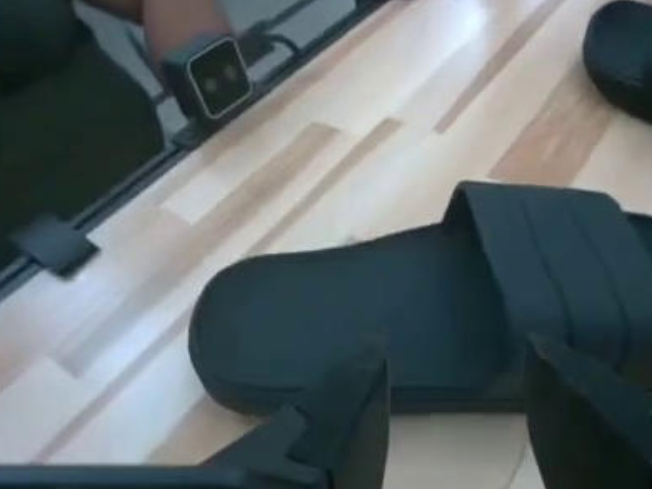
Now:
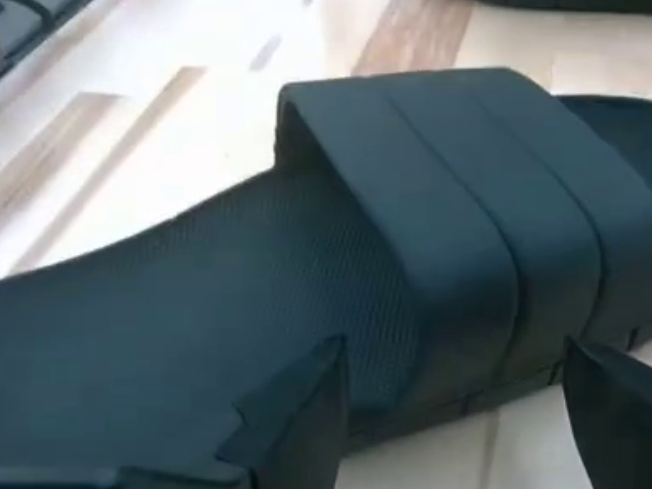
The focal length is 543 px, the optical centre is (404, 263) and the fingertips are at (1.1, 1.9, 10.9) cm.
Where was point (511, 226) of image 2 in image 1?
[571, 301]
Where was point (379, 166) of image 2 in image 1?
[505, 250]
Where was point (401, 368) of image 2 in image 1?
[489, 367]
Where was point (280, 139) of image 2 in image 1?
[450, 210]
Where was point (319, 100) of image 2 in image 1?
[480, 195]
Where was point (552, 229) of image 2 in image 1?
[597, 309]
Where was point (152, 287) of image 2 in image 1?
[353, 283]
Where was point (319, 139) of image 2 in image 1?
[475, 219]
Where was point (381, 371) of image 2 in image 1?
[479, 368]
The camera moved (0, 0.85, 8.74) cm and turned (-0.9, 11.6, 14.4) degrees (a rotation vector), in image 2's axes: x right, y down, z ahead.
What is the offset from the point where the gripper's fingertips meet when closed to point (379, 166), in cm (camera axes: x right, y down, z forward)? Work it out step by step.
Match in image 1: (505, 250)
Lens distortion: small
Corrected for the turn = (505, 250) rotated by (0.9, -11.6, -14.4) degrees = (388, 231)
Disparity in y = 231 - 166 = 65 px
Pixels from centre = 231 - 263 = -32 px
Depth = (focal length * move down - pixels from centre * move ahead) / disparity = (543 * 0.85 - (-32) * 8.74) / 65 = (461.55 - (-279.68)) / 65 = 741.23 / 65 = 11.4 cm
Right of the camera = (x - centre x) * depth / focal length = (379 - 404) * 11.4 / 543 = -0.5 cm
Down from the camera = (y - centre y) * depth / focal length = (166 - 263) * 11.4 / 543 = -2.0 cm
From the fingertips = (right, down, depth) - fingertips = (-0.5, -2.0, 11.4) - (1.1, 1.9, 10.9) = (-1.6, -3.9, 0.5) cm
If I closed now, would that point be between the fingertips? no
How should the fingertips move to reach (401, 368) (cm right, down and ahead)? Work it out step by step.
Match in image 1: (489, 367)
Lens distortion: small
Corrected for the turn = (489, 367) rotated by (0.9, -11.6, -14.4) degrees = (401, 346)
Disparity in y = 346 - 368 = -22 px
Pixels from centre = 346 - 263 = 83 px
Depth = (focal length * move down - pixels from centre * move ahead) / disparity = (543 * 0.85 - 83 * 8.74) / (-22) = (461.55 - 725.42) / (-22) = -263.87 / (-22) = 12.0 cm
Right of the camera = (x - centre x) * depth / focal length = (401 - 404) * 12.0 / 543 = -0.1 cm
Down from the camera = (y - centre y) * depth / focal length = (368 - 263) * 12.0 / 543 = 2.3 cm
From the fingertips = (right, down, depth) - fingertips = (-0.1, 2.3, 12.0) - (1.1, 1.9, 10.9) = (-1.2, 0.4, 1.1) cm
If I closed now, would that point be between the fingertips? maybe
